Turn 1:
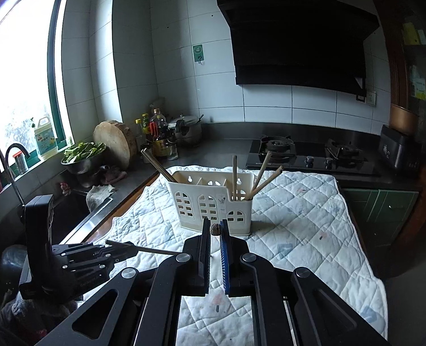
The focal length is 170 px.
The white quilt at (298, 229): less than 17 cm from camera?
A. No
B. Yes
A. No
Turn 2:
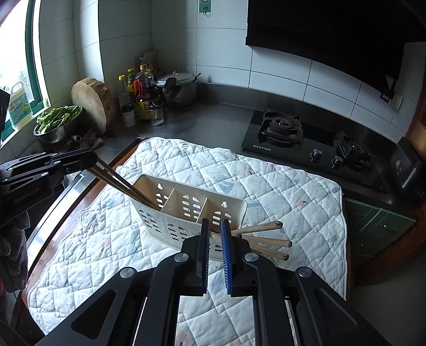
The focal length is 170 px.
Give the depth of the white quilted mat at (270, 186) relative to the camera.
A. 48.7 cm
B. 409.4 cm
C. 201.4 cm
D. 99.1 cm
A. 48.7 cm
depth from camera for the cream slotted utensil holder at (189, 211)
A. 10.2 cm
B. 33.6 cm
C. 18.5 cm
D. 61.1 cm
B. 33.6 cm
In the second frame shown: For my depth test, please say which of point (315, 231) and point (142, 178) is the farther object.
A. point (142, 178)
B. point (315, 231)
B. point (315, 231)
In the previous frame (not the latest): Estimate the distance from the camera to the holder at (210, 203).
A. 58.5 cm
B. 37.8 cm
B. 37.8 cm
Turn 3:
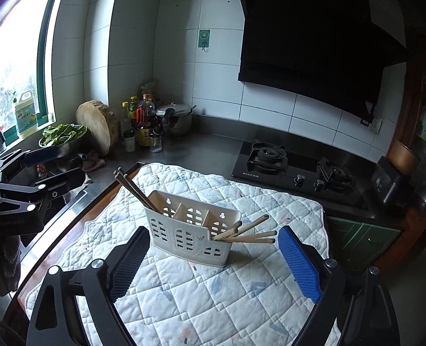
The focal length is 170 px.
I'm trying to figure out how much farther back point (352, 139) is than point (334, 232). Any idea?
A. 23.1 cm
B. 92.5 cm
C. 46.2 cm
A. 23.1 cm
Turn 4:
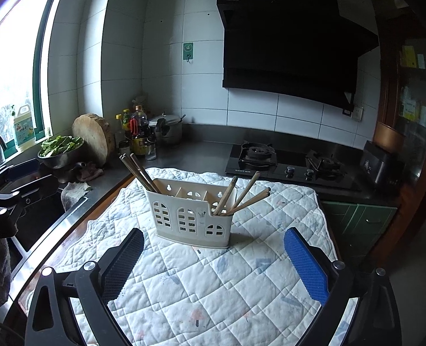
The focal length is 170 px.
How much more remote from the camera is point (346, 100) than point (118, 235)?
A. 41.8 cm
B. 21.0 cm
A. 41.8 cm
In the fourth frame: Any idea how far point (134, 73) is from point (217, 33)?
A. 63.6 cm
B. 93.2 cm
A. 63.6 cm
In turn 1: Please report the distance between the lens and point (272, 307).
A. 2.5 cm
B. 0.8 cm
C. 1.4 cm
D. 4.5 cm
D. 4.5 cm
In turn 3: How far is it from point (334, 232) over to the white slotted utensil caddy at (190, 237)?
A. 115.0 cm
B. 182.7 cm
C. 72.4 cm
C. 72.4 cm
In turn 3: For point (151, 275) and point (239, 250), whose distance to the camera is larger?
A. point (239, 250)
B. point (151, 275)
A. point (239, 250)
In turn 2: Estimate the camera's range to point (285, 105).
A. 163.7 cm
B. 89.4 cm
B. 89.4 cm
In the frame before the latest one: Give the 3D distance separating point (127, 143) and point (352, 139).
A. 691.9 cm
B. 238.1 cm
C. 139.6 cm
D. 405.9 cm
C. 139.6 cm
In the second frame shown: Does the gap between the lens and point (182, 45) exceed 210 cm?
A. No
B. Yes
A. No
